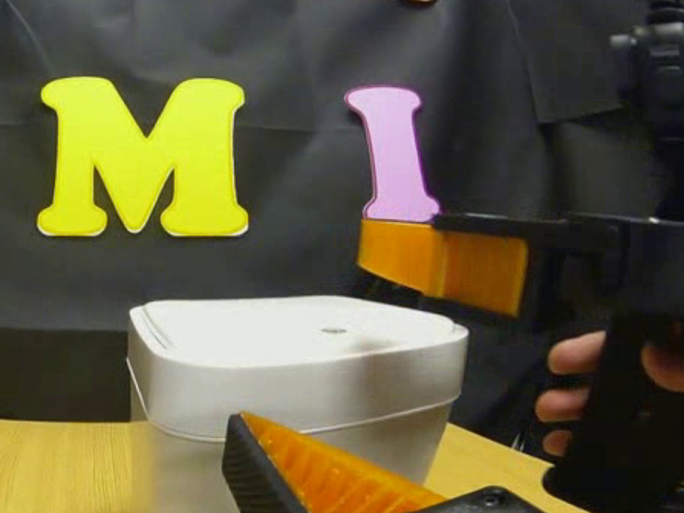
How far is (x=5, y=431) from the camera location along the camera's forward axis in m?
0.506

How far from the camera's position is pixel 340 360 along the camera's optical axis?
0.729 feet

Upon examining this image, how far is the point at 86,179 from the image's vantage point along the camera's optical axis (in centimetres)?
61.7

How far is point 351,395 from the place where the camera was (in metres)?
0.226

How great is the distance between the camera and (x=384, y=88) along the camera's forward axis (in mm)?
858

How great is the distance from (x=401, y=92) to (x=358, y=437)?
78.1 centimetres

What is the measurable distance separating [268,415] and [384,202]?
0.665 m

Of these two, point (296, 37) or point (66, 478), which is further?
point (296, 37)

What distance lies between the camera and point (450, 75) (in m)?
0.921

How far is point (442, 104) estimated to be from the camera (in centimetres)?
91.5

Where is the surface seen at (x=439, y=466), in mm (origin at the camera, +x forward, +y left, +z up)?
(590, -160, -300)

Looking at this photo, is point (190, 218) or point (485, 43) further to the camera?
point (485, 43)

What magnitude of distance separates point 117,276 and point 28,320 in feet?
0.486

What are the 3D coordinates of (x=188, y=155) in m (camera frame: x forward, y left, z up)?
(0.692, 0.224, 0.173)

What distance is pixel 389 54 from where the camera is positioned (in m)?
0.886

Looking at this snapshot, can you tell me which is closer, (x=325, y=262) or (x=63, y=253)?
(x=63, y=253)

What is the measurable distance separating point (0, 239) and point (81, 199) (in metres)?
0.136

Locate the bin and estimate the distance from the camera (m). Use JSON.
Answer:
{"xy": [305, 365], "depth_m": 0.214}
